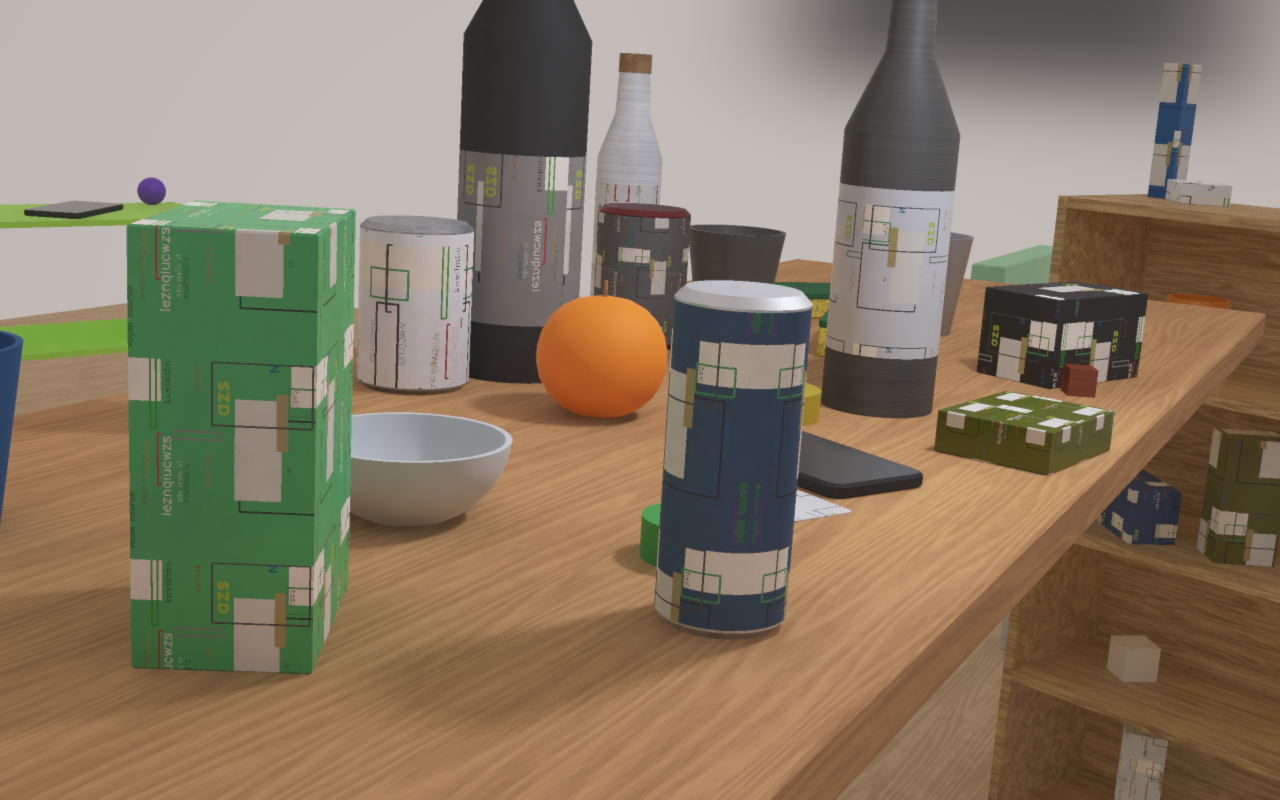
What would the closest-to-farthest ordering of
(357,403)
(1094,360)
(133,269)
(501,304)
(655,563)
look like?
(133,269)
(655,563)
(357,403)
(501,304)
(1094,360)

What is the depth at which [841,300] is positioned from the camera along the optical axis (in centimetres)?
100.1

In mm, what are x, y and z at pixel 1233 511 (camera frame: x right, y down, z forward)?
(810, 152, 2056)

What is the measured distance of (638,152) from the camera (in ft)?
4.444

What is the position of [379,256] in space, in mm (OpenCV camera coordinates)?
(-166, -92, 962)

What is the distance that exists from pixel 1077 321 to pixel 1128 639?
129.4cm

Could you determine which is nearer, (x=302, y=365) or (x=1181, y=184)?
(x=302, y=365)

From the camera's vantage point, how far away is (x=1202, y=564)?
2.064m

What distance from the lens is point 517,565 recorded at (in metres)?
0.657

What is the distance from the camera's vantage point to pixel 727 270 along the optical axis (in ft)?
4.286

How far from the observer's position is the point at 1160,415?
3.499ft

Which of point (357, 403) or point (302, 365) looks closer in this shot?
point (302, 365)

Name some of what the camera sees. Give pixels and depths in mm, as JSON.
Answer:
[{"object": "box", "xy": [1024, 432], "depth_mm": 875}]

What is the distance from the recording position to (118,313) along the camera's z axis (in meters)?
6.302

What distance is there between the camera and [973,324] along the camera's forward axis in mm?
1433

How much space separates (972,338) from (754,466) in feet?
2.714

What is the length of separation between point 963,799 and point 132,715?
2.110 m

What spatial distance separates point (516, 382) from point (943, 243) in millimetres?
302
